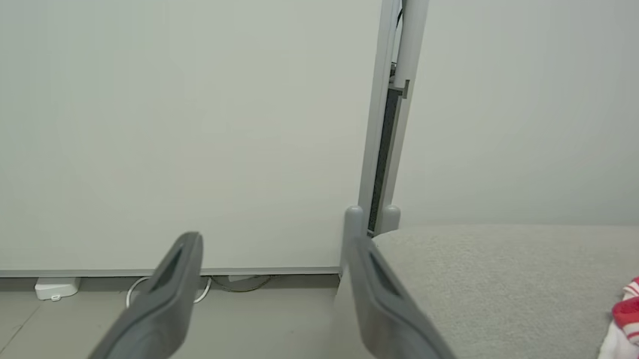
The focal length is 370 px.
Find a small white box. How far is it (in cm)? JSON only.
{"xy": [55, 287], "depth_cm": 87.8}
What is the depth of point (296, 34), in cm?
62.2
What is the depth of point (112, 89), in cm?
65.9
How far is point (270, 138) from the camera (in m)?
0.711
